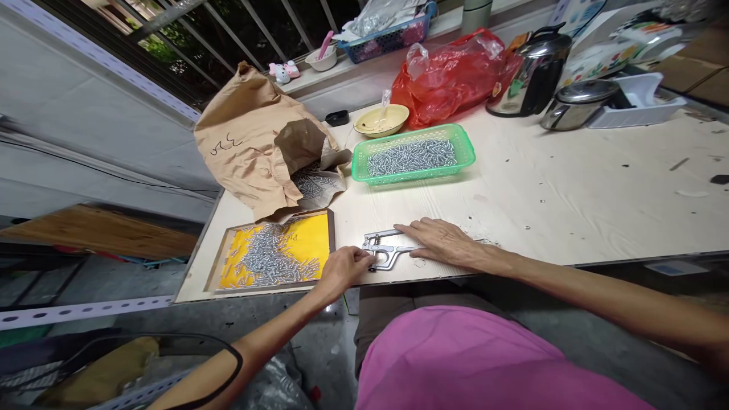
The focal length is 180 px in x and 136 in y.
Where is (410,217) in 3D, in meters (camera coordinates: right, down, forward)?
(0.092, 0.037, 0.400)

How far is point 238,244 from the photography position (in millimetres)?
514

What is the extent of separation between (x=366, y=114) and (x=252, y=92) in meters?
0.344

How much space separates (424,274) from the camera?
333mm

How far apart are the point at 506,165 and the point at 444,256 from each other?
321 mm

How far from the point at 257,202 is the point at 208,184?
88.0 centimetres

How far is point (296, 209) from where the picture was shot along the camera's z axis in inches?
19.64

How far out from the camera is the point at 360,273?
30.0cm

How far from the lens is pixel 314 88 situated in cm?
62.8

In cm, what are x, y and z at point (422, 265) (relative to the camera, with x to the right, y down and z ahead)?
(10.3, 15.1, 34.0)

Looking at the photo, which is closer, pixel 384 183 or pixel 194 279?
pixel 384 183

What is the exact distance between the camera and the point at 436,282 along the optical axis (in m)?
0.500

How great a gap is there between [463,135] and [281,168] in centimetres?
42.0

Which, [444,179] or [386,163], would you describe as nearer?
[444,179]

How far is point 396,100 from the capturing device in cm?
55.1

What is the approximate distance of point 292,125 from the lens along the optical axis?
38.1 cm

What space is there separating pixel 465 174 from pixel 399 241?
25.7 centimetres

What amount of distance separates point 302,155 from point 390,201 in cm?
29.2

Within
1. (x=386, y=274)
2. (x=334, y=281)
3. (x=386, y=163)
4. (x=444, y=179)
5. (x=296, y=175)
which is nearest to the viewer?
(x=334, y=281)

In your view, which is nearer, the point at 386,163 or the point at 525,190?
the point at 525,190

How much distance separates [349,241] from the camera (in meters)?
0.414

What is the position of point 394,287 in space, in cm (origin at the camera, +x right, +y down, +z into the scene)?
(7.0, 29.9, 49.3)

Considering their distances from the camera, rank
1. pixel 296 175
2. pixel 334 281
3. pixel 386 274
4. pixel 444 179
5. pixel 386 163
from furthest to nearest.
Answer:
1. pixel 296 175
2. pixel 386 163
3. pixel 444 179
4. pixel 386 274
5. pixel 334 281
